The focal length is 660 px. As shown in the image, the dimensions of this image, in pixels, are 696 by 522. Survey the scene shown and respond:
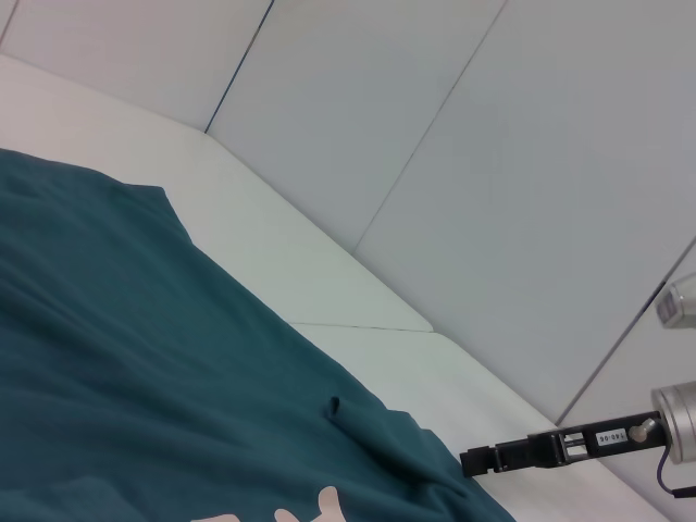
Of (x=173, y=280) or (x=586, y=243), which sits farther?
(x=586, y=243)

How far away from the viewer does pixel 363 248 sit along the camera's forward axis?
1020 mm

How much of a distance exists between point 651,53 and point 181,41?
0.686 meters

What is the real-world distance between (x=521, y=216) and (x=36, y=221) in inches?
23.62

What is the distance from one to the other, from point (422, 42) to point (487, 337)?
0.445m

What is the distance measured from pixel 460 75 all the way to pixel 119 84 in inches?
20.37

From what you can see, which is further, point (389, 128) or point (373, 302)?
point (389, 128)

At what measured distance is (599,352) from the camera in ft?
2.644

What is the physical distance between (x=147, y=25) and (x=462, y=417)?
0.743m

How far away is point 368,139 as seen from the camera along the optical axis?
1.030 m

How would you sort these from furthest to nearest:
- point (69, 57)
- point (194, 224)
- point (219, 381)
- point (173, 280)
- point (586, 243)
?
point (69, 57) > point (586, 243) > point (194, 224) > point (173, 280) > point (219, 381)

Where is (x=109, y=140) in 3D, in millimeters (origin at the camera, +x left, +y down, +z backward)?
(284, -153, -820)

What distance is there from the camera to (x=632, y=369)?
0.783 meters

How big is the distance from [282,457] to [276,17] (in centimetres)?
90.9

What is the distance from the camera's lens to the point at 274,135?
1.127 metres

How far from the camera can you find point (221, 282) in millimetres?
595

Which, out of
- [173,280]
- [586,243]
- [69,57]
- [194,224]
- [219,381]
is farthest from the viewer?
[69,57]

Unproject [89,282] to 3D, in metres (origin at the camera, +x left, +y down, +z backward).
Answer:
(0.180, 0.012, -0.479)

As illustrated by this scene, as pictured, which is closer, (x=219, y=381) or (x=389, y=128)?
(x=219, y=381)

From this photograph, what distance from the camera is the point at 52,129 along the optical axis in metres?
0.739

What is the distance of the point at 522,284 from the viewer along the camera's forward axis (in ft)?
2.850

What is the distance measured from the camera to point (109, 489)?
0.861ft

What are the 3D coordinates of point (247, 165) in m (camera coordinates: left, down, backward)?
(0.162, -0.174, -1.153)
